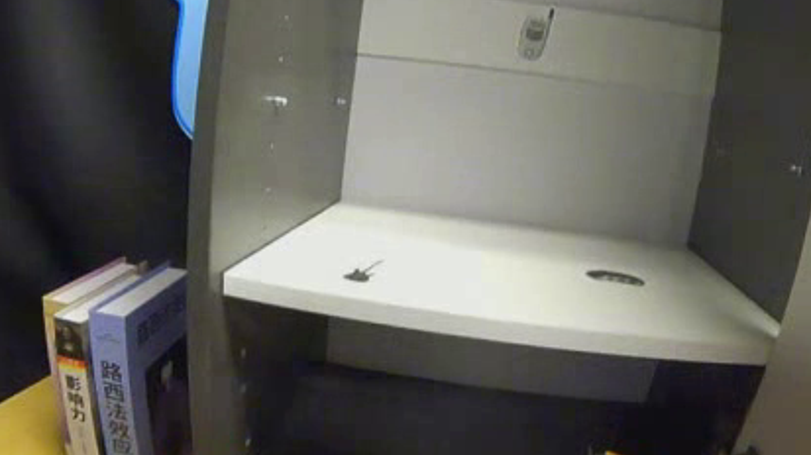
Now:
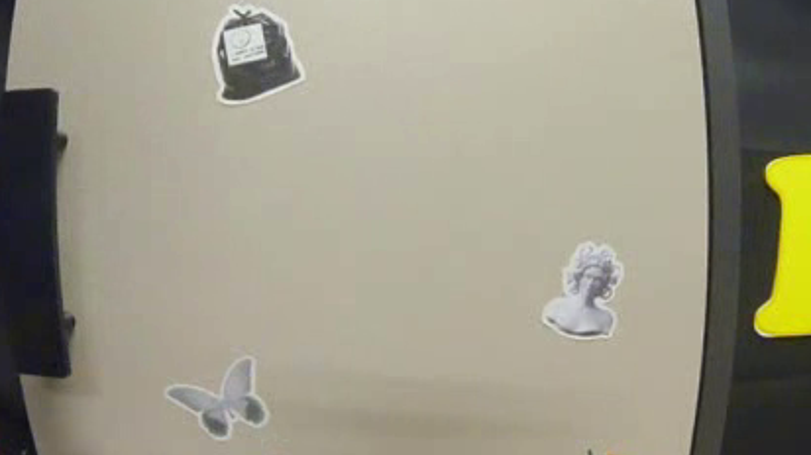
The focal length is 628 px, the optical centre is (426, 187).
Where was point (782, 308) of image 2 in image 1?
hidden
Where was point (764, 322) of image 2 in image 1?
hidden
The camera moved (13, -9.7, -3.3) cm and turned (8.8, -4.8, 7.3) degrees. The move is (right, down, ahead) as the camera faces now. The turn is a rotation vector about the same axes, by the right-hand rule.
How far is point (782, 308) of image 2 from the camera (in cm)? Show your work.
Match in image 1: hidden, so can't triangulate
Estimated depth ≈ 92.5 cm
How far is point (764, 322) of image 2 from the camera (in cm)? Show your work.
Match in image 1: hidden, so can't triangulate
Estimated depth ≈ 92.8 cm
